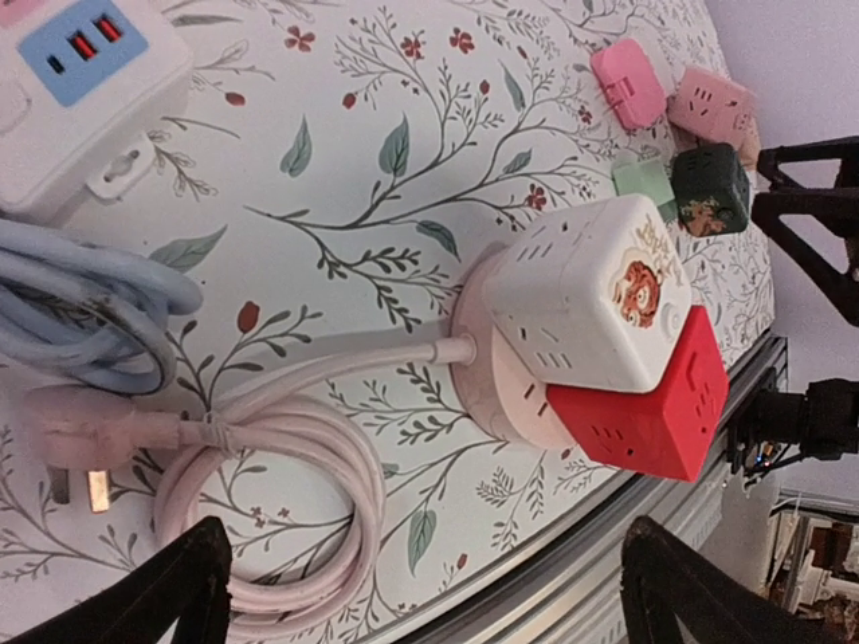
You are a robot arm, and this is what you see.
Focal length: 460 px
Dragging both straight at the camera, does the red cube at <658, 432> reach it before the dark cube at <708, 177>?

yes

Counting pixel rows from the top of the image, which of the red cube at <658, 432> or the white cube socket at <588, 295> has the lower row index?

the white cube socket

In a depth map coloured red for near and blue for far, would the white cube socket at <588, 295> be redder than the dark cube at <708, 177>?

yes

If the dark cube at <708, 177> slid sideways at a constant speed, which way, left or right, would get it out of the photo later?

left

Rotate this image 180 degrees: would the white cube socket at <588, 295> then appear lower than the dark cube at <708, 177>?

no

